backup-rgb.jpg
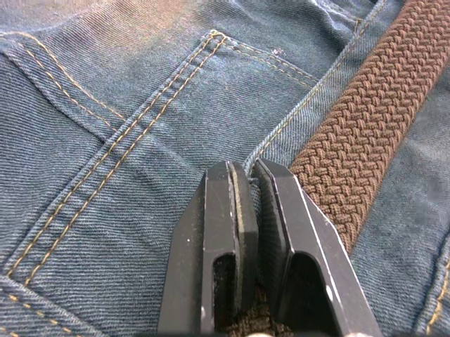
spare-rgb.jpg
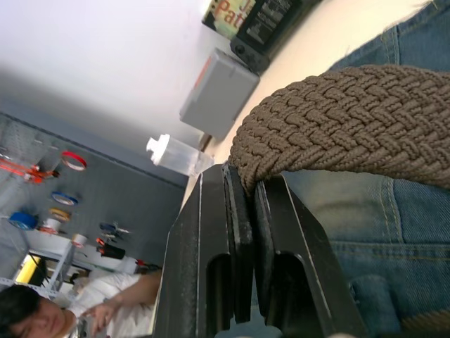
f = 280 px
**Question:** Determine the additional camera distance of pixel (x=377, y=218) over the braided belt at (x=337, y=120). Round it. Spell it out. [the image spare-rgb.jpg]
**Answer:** Twelve centimetres

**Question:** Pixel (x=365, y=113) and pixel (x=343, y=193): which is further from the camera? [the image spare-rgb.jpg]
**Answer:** Pixel (x=343, y=193)

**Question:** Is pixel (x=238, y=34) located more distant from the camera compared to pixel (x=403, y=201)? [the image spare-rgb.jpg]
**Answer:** Yes

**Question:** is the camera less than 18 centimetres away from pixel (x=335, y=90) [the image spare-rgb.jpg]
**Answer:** Yes

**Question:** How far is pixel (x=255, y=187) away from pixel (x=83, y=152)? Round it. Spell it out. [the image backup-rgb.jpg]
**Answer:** Six centimetres

